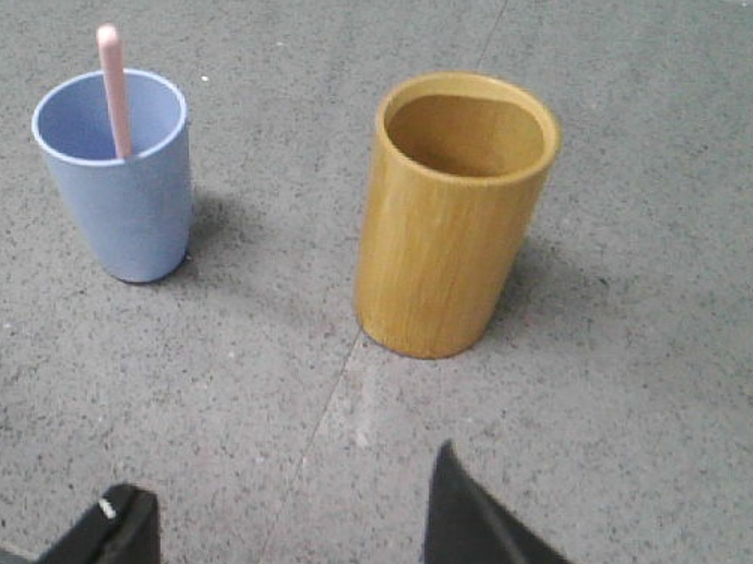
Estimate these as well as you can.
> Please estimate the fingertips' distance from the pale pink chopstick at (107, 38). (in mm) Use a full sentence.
The distance separating the pale pink chopstick at (107, 38) from the fingertips is 203 mm.
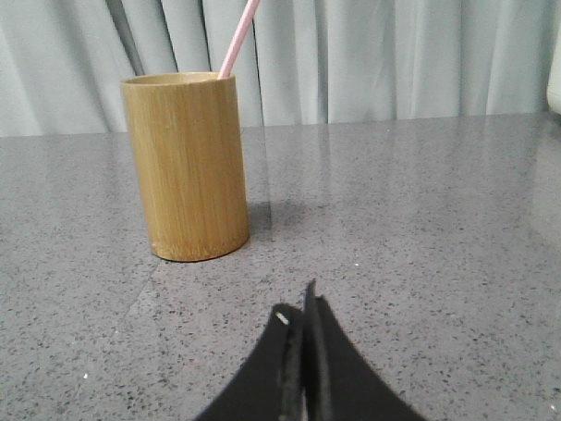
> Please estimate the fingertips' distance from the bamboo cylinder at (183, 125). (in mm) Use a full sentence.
The distance separating the bamboo cylinder at (183, 125) from the fingertips is 222 mm.
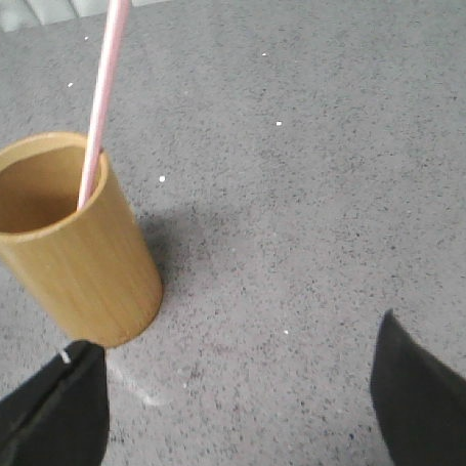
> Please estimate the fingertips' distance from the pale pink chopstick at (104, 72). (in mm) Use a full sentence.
The distance separating the pale pink chopstick at (104, 72) from the fingertips is 170 mm.
